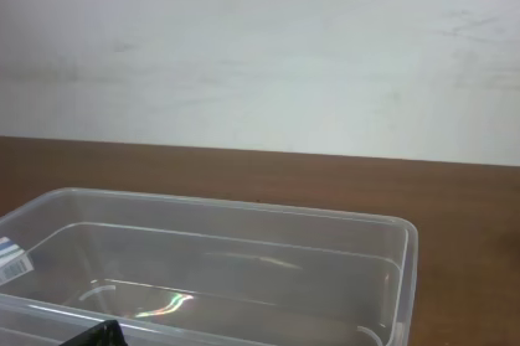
- L/R of the container at (255, 293) w.r.t. gripper: left
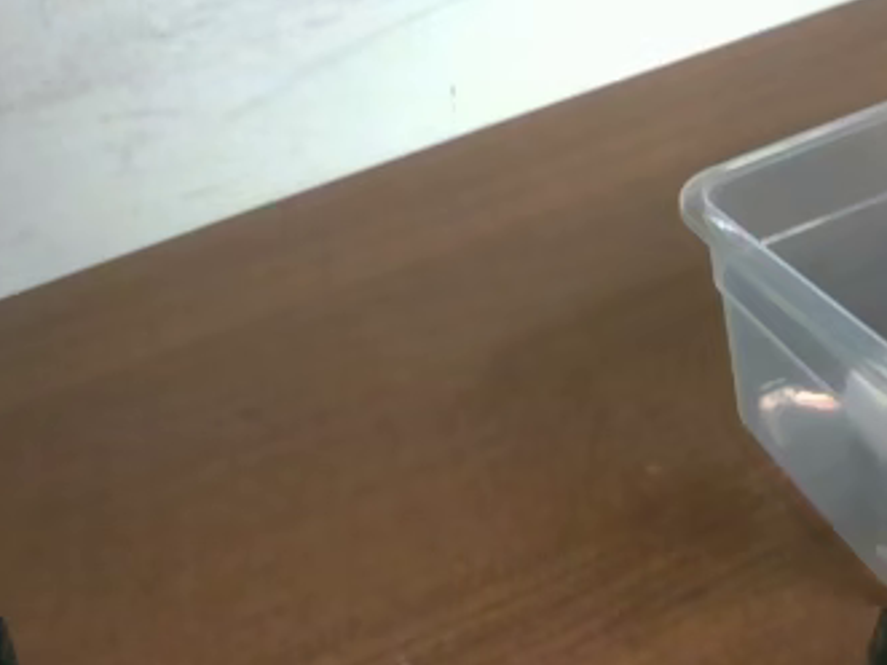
- L/R of the container at (866, 223) w.r.t. gripper: right
